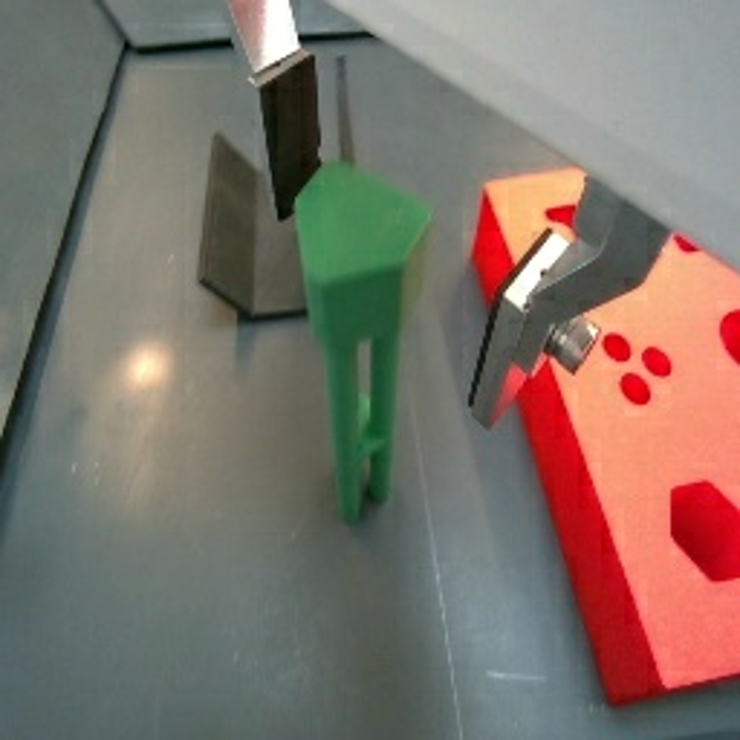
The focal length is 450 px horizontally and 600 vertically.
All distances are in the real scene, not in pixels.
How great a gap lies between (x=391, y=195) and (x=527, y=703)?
0.187 metres

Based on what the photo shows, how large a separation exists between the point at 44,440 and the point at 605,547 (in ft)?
1.035

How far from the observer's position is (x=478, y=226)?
0.317m

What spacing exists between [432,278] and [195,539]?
0.204 meters

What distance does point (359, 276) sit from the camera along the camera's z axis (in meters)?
0.129

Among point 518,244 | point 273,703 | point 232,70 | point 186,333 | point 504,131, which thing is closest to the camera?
point 273,703

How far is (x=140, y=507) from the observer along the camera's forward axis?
25.7 centimetres

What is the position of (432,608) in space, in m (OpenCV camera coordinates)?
(0.036, 0.092, 0.231)

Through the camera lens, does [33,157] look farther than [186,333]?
Yes

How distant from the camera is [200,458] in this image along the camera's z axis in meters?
0.270

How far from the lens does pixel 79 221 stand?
0.363m

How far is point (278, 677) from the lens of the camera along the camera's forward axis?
0.715ft

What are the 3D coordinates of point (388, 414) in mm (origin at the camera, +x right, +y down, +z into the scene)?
(12, 15, 201)

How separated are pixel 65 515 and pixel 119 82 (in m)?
0.350

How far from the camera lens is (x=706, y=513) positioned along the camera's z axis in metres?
0.212

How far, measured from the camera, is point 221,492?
0.260 m

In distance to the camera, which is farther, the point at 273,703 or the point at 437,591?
the point at 437,591

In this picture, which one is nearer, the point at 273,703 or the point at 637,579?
the point at 637,579

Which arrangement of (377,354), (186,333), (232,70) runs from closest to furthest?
1. (377,354)
2. (186,333)
3. (232,70)

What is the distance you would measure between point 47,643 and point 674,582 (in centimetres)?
29.5

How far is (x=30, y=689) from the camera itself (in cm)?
21.8

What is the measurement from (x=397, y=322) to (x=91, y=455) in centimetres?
22.2

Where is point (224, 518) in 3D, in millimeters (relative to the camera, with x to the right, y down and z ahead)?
(-77, 63, 253)
